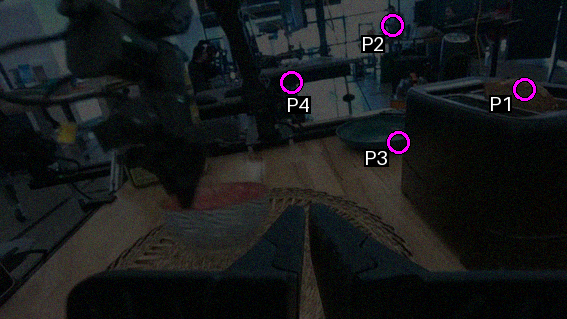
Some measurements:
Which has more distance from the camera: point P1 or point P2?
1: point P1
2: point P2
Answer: 2
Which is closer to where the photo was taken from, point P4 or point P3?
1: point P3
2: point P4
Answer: 1
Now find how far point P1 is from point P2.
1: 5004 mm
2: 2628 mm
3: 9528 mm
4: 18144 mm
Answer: 1
